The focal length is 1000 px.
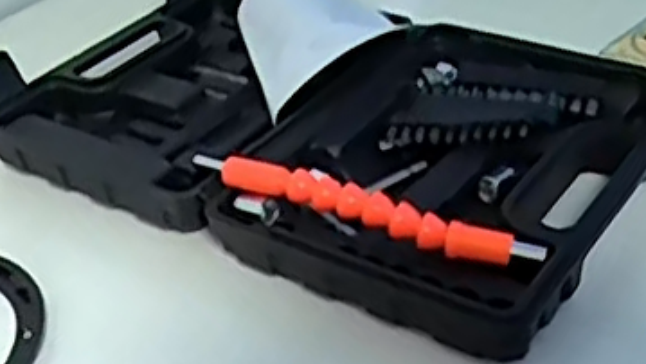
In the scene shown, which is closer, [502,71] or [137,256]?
[137,256]

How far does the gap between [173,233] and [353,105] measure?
12.2cm

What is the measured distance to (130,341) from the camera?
446 mm

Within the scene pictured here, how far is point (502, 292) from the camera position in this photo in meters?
0.415

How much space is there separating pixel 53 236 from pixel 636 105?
312 millimetres

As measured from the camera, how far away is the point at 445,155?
0.511 meters

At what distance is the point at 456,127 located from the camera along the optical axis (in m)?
0.507

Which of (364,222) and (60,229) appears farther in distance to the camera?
(60,229)

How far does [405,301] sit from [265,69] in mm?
198

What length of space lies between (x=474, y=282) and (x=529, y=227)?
0.034 m

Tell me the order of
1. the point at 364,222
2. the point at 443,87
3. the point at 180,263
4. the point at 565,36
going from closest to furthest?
the point at 364,222 → the point at 180,263 → the point at 443,87 → the point at 565,36

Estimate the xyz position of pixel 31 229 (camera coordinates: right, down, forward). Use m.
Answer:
(-0.151, 0.025, 0.520)

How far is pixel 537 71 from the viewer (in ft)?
1.801

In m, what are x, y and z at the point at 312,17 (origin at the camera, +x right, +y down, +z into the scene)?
(-0.006, -0.093, 0.564)

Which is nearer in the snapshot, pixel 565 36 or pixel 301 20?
pixel 301 20

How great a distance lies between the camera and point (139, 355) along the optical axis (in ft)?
1.438

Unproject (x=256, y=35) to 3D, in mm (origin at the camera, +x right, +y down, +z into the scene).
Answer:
(-38, -85, 578)

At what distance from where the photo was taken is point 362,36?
0.544 metres

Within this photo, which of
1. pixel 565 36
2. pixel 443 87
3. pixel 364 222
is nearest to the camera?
pixel 364 222

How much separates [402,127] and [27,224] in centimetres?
20.2

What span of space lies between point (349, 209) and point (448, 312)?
0.071m

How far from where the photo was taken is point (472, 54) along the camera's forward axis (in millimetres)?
583

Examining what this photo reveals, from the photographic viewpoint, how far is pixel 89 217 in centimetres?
52.5
